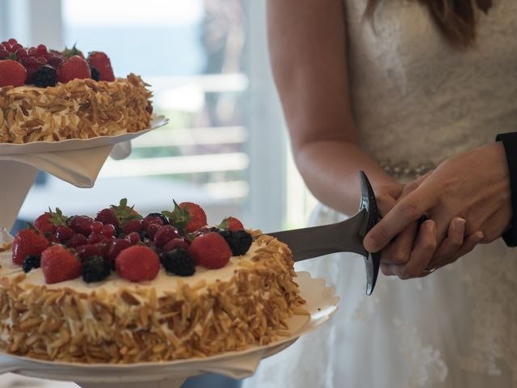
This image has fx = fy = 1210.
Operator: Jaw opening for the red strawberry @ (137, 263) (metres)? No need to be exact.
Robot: 0.03 m
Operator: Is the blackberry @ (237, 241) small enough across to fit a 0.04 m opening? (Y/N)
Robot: Y
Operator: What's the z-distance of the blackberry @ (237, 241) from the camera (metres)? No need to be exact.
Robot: 0.92 m
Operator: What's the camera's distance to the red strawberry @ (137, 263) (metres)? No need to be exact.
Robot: 0.87 m
